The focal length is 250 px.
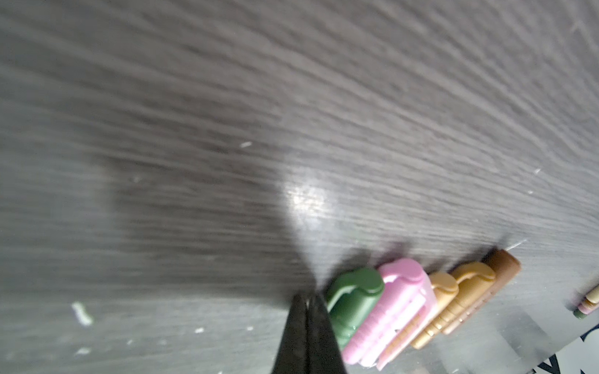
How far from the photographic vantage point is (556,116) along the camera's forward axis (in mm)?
82

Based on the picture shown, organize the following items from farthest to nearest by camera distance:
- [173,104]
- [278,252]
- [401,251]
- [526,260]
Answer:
1. [526,260]
2. [401,251]
3. [278,252]
4. [173,104]

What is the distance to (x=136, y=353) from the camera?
8.5 centimetres

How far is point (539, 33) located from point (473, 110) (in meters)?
0.022

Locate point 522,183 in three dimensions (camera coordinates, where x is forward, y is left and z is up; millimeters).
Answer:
(101, -93, 1)

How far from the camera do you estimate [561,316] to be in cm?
32.2

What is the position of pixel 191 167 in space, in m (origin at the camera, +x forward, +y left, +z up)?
(0.053, 0.023, 0.004)

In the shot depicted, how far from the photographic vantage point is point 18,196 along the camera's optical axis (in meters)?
0.046

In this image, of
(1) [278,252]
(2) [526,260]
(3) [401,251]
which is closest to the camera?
(1) [278,252]

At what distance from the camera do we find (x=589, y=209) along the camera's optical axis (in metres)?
0.141

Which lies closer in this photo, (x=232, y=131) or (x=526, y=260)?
(x=232, y=131)

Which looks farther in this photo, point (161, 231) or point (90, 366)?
point (90, 366)

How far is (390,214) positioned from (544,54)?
5.9cm

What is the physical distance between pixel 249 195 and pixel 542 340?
1.848 feet

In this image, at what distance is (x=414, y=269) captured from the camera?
101 millimetres

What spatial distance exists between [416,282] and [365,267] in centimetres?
2.1

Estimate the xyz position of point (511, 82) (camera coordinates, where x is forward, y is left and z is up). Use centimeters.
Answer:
(6.7, -6.0, 2.8)

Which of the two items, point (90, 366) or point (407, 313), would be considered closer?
point (90, 366)

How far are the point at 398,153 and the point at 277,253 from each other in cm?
4.6

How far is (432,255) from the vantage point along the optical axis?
111mm

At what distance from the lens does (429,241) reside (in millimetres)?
103

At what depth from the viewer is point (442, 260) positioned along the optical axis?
117 mm

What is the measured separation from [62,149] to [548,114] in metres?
0.131
